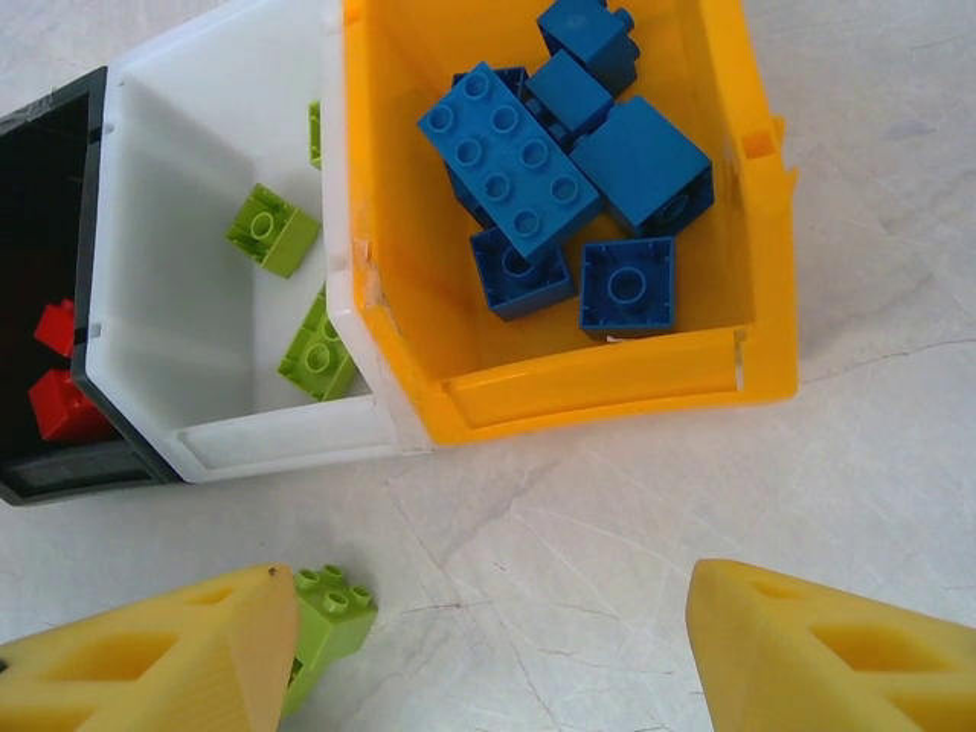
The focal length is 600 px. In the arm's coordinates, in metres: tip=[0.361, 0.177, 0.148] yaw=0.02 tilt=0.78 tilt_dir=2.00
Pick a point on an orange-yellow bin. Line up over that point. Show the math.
Orange-yellow bin: at (612, 382)
Where the gripper would land: (627, 549)
Offset right in the image ≈ 0.005 m, after correcting for the viewing angle (in raw pixels, the point is left of the landing spot)
Offset up in the image ≈ 0.053 m
Image right, in the arm's axes = (cos(yaw), sin(yaw)) = (cos(0.02), sin(0.02)) = (1.000, 0.020)
Image up, in the arm's axes = (-sin(yaw), cos(yaw)) = (-0.020, 1.000)
Move = offset right * image right + offset up * image up = 0.005 * (1.000, 0.020) + 0.053 * (-0.020, 1.000) = (0.004, 0.053) m
Goal = tip + move = (0.361, 0.177) + (0.004, 0.053) = (0.365, 0.230) m
Length of the move = sqrt(0.004^2 + 0.053^2) = 0.053 m
Lined up to begin with (within 0.02 m)? 0.053 >= 0.02, so no
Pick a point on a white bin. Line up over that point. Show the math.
White bin: at (166, 227)
Where the gripper would land: (627, 549)
Offset right in the image ≈ -0.182 m
Offset up in the image ≈ 0.137 m
Image right, in the arm's axes = (cos(yaw), sin(yaw)) = (cos(0.02), sin(0.02)) = (1.000, 0.020)
Image up, in the arm's axes = (-sin(yaw), cos(yaw)) = (-0.020, 1.000)
Move = offset right * image right + offset up * image up = -0.182 * (1.000, 0.020) + 0.137 * (-0.020, 1.000) = (-0.185, 0.133) m
Goal = tip + move = (0.361, 0.177) + (-0.185, 0.133) = (0.176, 0.310) m
Length of the move = sqrt((-0.185)^2 + 0.133^2) = 0.228 m
Lined up to begin with (within 0.02 m)? 0.228 >= 0.02, so no
